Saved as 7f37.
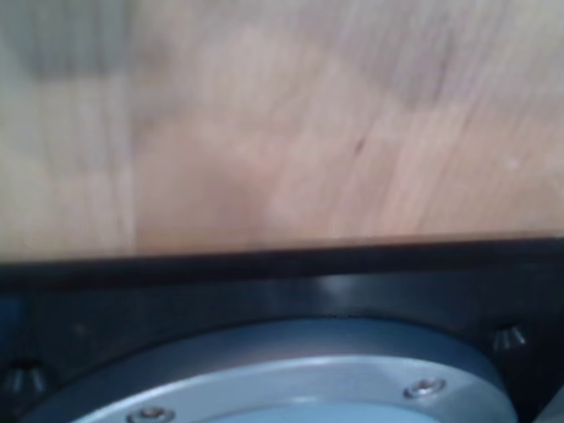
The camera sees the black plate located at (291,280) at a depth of 132 mm.
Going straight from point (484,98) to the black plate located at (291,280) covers 46 mm.
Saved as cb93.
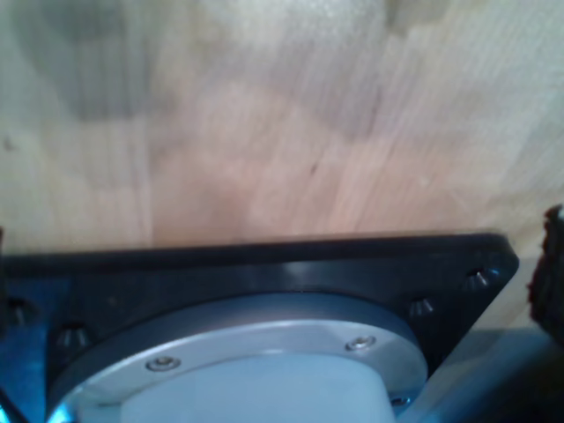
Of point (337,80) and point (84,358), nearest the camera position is point (337,80).
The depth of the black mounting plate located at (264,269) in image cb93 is 133 mm.
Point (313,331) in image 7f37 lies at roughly 134 mm from the camera.
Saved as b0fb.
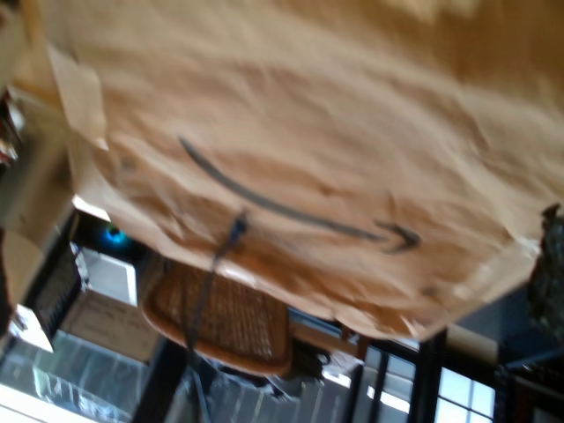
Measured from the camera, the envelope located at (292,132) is 477 mm away.
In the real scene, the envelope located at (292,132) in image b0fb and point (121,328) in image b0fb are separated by 2290 mm, point to point.
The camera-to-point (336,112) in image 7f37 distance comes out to 111 mm.
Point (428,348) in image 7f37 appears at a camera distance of 143 mm.
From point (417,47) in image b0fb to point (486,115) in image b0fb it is 77 mm.
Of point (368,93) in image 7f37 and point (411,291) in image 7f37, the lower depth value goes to point (368,93) in image 7f37.
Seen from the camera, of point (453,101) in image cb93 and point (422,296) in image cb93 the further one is point (422,296) in image cb93.
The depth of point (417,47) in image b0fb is 329 mm.
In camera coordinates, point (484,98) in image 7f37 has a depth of 114 mm.
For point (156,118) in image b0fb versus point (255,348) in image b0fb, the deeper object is point (255,348) in image b0fb.
